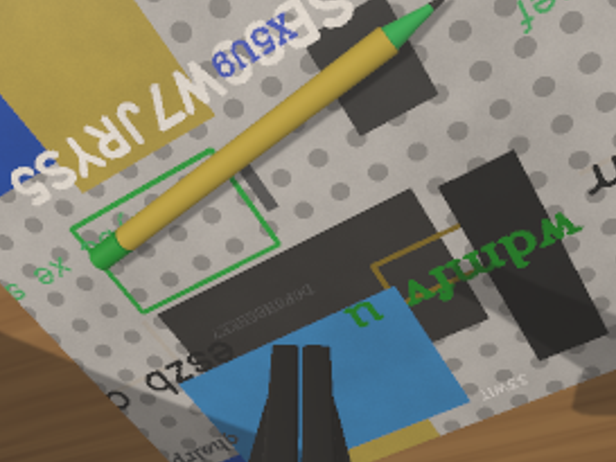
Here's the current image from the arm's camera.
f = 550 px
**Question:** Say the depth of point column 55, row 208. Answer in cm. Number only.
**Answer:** 19.3

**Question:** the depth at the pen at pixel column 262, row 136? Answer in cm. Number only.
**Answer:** 16.6

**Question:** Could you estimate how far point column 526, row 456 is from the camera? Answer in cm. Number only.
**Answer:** 25.2

